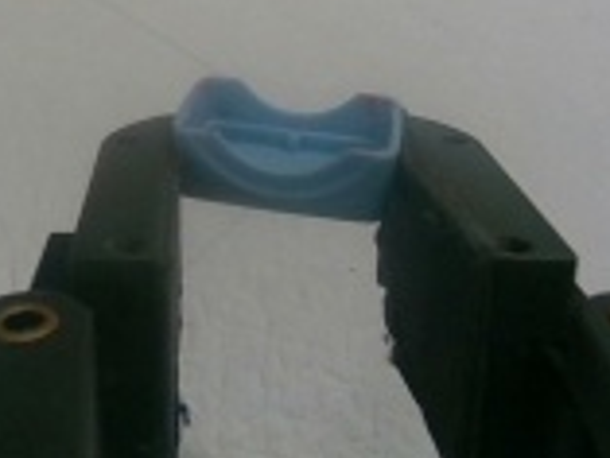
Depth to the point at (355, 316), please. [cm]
About 16.9 centimetres.
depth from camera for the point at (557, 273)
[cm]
Somewhere near 7.1 centimetres.
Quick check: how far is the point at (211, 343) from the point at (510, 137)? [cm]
Around 9.4 centimetres.
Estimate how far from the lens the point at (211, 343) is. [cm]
Maybe 16.0 centimetres.
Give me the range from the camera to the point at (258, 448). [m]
Estimated at 0.149 metres.
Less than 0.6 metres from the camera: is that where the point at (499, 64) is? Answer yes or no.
Yes.
